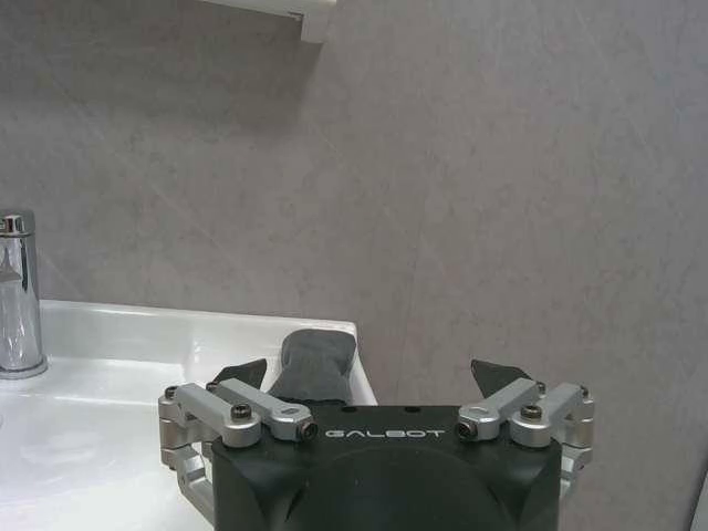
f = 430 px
**Question:** Is the spot at (590, 117) nearer the camera than the spot at (62, 28), or is it the reverse?
**Answer:** spot at (62, 28)

**Question:** Say which is more distant from the camera: the spot at (440, 47) or the spot at (606, 269).
**Answer:** spot at (606, 269)

**Question:** What is the distance between the spot at (428, 208) and the spot at (606, 269), measured point to point (cm)? Number only.
**Answer:** 30

**Question:** Depth to the spot at (430, 197), please. Answer in cm. Number only.
**Answer:** 60

**Question:** Let me know the depth of the spot at (655, 215). Answer in cm. Number only.
**Answer:** 64

